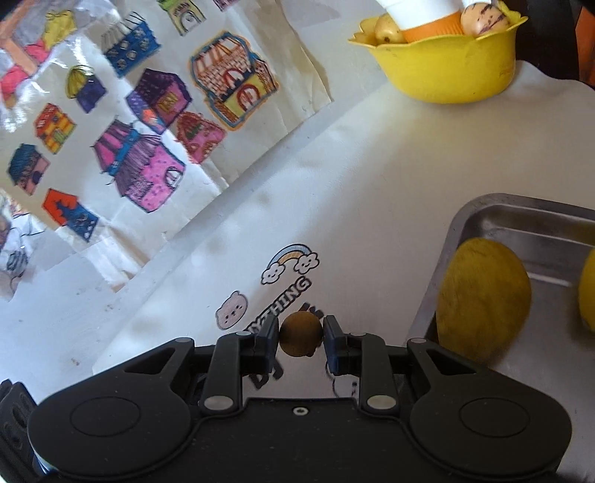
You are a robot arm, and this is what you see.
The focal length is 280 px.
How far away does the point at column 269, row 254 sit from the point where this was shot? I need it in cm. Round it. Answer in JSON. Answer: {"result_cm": 26}
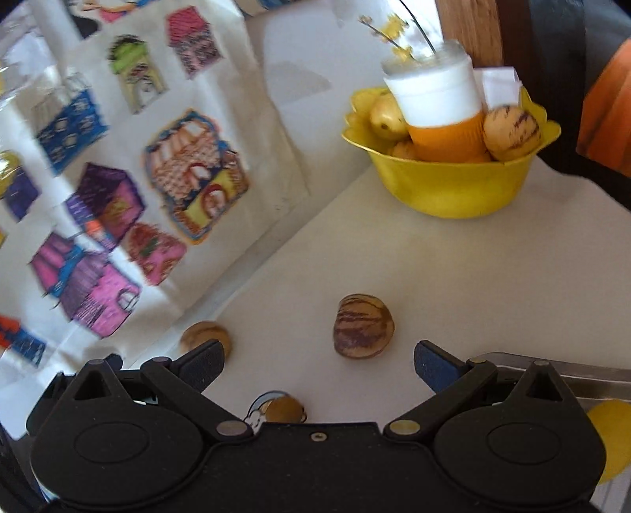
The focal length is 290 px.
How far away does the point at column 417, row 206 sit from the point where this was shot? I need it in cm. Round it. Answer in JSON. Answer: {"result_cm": 28}
